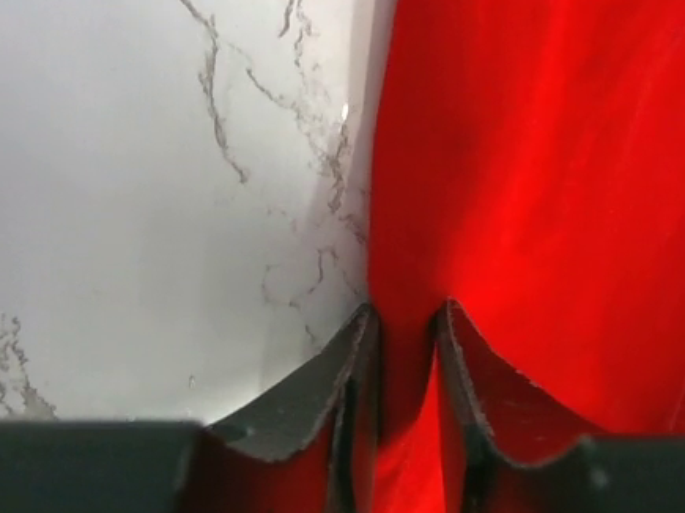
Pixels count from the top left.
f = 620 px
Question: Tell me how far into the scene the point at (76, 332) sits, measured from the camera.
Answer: 115 millimeters

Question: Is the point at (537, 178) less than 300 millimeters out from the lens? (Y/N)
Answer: Y

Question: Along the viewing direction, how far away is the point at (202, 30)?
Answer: 105 millimeters

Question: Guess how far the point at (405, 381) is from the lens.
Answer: 153 millimeters

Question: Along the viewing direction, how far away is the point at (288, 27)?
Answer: 113 millimeters

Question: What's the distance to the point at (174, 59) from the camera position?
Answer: 105 millimeters

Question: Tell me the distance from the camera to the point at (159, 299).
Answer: 122 millimeters

